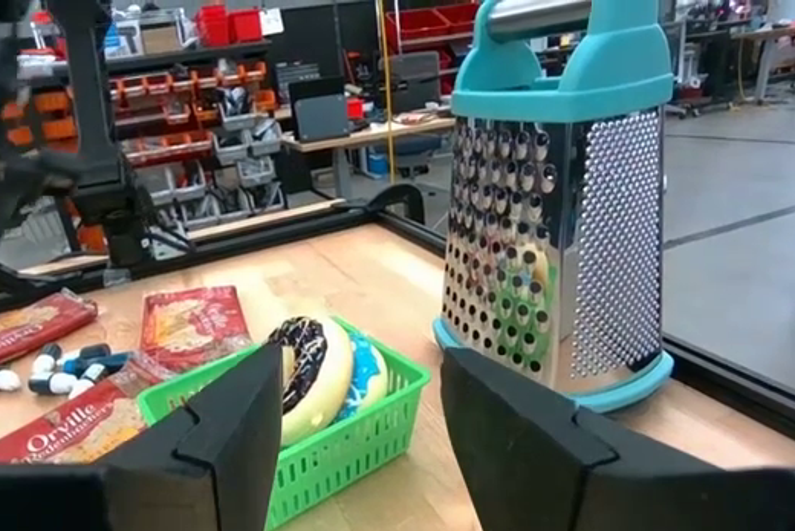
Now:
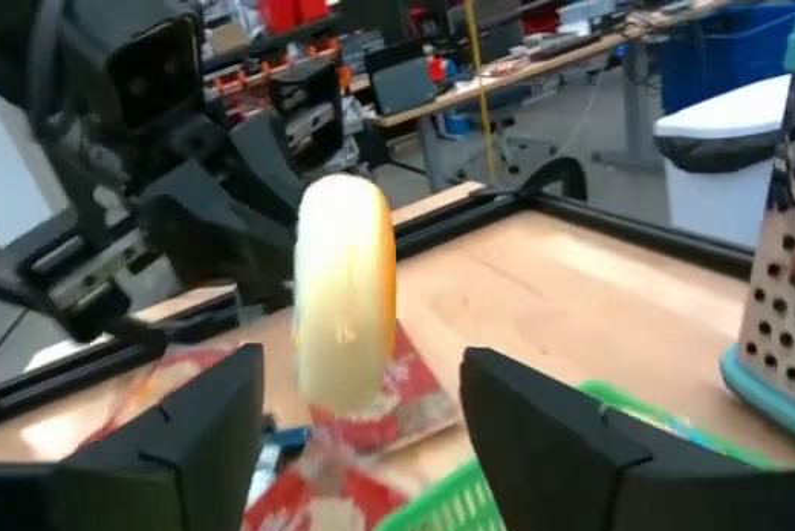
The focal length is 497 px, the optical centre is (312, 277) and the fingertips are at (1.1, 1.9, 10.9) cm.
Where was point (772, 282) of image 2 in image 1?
[456, 261]
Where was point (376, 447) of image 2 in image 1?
[183, 368]
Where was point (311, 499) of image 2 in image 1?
[116, 398]
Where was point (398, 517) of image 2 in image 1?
[158, 388]
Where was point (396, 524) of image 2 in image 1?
[156, 392]
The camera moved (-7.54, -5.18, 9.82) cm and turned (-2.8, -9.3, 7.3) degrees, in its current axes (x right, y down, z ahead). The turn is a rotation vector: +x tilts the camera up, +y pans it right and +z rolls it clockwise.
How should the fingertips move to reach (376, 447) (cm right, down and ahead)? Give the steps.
In image 1: (183, 368)
Lens distortion: small
Corrected for the turn = (183, 368) rotated by (2.8, 9.3, -7.3) degrees = (277, 351)
Shift in x = 277 - 376 = -99 px
Pixels from centre = 277 - 312 = -35 px
Depth = (focal length * move right - pixels from centre * move ahead) / shift = (497 * (-7.54) - (-35) * 9.82) / (-99) = (-3747.38 - (-343.7)) / (-99) = -3403.68 / (-99) = 34.4 cm
Right of the camera = (x - centre x) * depth / focal length = (376 - 312) * 34.4 / 497 = 4.4 cm
Down from the camera = (y - centre y) * depth / focal length = (447 - 277) * 34.4 / 497 = 11.8 cm
Offset = (right, down, depth) - fingertips = (4.4, 11.8, 34.4) - (1.1, 1.9, 10.9) = (3.3, 9.9, 23.5) cm
Would the fingertips close on that exact spot? no
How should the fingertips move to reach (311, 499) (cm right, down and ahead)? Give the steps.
In image 1: (116, 398)
Lens distortion: small
Corrected for the turn = (116, 398) rotated by (2.8, 9.3, -7.3) degrees = (220, 385)
Shift in y = 385 - 499 = -114 px
Pixels from centre = 385 - 277 = 108 px
Depth = (focal length * move down - pixels from centre * move ahead) / shift = (497 * (-5.18) - 108 * 9.82) / (-114) = (-2574.46 - 1060.56) / (-114) = -3635.02 / (-114) = 31.9 cm
Right of the camera = (x - centre x) * depth / focal length = (311 - 312) * 31.9 / 497 = -0.1 cm
Down from the camera = (y - centre y) * depth / focal length = (499 - 277) * 31.9 / 497 = 14.2 cm
Offset = (right, down, depth) - fingertips = (-0.1, 14.2, 31.9) - (1.1, 1.9, 10.9) = (-1.2, 12.3, 21.0) cm
Would the fingertips close on that exact spot? no
